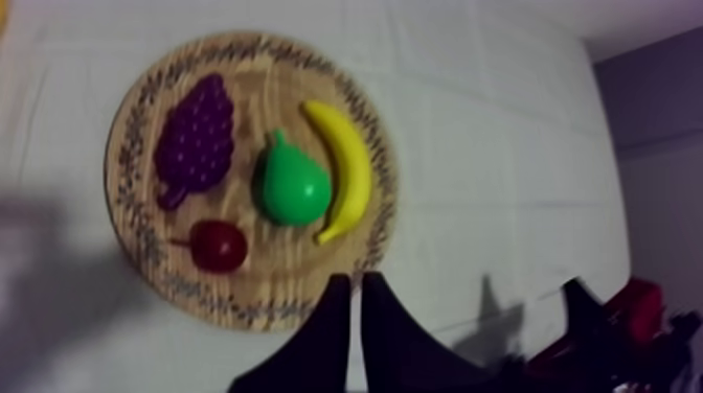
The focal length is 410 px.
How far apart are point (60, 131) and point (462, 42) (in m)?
0.626

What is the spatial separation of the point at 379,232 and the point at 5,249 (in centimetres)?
40.8

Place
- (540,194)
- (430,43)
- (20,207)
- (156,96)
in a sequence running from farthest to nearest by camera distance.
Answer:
(540,194) → (430,43) → (156,96) → (20,207)

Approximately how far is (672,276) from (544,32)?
35.53 inches

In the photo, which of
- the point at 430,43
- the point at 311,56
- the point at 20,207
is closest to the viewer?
the point at 20,207

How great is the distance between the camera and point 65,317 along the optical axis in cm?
29.4

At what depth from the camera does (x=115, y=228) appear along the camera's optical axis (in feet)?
1.065

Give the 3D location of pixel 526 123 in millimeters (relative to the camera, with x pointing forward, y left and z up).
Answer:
(719, -338, 147)

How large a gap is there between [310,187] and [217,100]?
0.398ft

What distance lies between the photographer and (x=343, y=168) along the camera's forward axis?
1.456 ft

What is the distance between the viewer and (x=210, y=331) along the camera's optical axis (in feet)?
1.207

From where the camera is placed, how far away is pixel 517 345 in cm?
60.7

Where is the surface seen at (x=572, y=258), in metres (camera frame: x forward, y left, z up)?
(0.744, -0.460, -0.122)

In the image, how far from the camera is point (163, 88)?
14.41 inches

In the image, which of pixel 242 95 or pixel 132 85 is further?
pixel 242 95

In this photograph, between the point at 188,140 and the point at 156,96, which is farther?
the point at 156,96

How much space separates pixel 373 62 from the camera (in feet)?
1.758

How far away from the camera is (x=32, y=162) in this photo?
29.6cm

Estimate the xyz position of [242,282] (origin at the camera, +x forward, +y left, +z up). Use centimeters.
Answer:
(38.8, 10.8, -8.2)

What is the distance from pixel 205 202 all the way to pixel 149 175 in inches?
2.51

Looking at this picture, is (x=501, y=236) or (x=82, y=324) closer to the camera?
(x=82, y=324)

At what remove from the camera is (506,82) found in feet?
2.327

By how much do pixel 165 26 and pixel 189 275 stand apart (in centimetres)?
27.2
